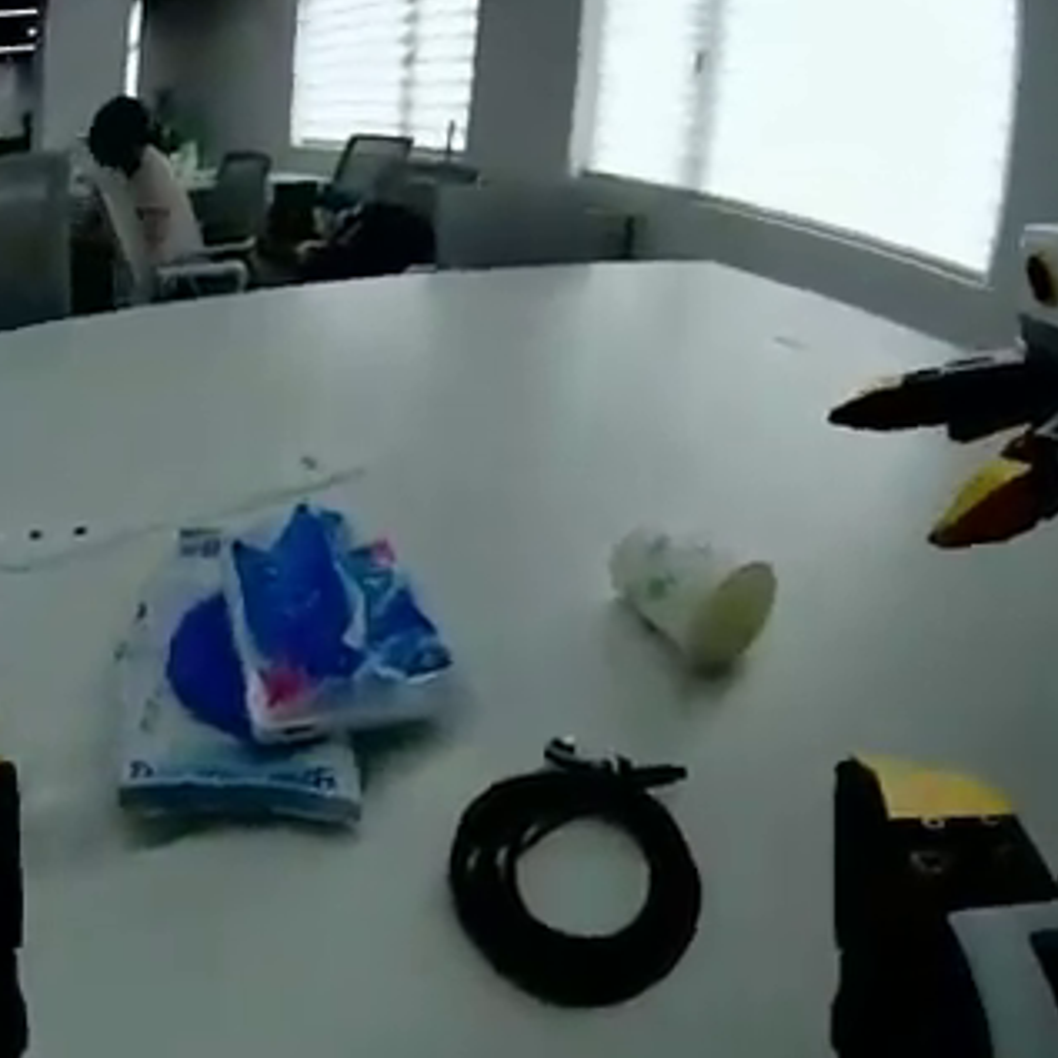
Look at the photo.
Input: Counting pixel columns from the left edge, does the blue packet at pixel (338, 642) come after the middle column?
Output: No.
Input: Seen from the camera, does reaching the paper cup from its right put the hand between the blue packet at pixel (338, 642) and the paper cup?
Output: No.
